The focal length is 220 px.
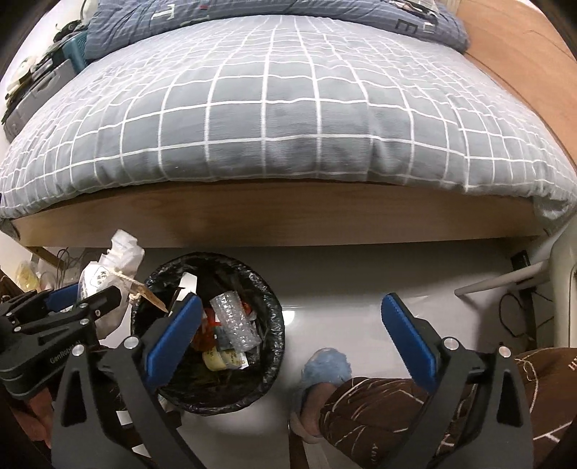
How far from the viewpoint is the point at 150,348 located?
0.061m

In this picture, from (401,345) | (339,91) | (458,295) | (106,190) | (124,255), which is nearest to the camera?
(401,345)

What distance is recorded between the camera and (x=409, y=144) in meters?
0.181

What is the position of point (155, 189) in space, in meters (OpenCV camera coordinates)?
(-0.170, -0.056, 0.231)

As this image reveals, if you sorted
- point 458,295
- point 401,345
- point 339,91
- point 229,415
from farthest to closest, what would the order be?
1. point 458,295
2. point 229,415
3. point 339,91
4. point 401,345

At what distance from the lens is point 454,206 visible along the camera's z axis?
0.948 feet

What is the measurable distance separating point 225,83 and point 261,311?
357mm

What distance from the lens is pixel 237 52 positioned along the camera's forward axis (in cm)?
22.3

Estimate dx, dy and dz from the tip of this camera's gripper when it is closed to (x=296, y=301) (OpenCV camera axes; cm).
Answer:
(0.7, 14.4, 45.9)

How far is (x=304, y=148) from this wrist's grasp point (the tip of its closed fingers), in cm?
12.2

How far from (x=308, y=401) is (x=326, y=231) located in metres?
0.373

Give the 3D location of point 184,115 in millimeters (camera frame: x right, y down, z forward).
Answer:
(-98, -108, 162)

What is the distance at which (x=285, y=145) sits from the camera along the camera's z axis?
7.03 inches

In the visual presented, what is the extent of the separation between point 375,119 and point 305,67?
0.098 m

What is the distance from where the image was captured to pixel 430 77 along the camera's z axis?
0.813ft

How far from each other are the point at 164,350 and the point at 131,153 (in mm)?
193

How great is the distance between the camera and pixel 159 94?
16.3cm

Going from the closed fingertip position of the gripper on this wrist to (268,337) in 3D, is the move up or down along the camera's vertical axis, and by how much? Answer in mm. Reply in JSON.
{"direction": "down", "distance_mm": 124}

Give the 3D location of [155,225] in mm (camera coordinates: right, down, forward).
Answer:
(-218, -15, 303)

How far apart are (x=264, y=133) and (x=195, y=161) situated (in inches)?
2.56

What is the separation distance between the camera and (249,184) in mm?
239

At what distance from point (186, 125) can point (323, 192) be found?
16.8cm

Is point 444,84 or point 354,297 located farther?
point 354,297

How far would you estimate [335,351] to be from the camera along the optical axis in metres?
0.508

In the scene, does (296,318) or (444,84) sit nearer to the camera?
(444,84)

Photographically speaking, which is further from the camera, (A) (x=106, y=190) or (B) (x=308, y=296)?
(B) (x=308, y=296)

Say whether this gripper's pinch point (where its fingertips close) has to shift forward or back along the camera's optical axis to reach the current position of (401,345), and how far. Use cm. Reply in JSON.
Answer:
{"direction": "back", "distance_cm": 4.6}
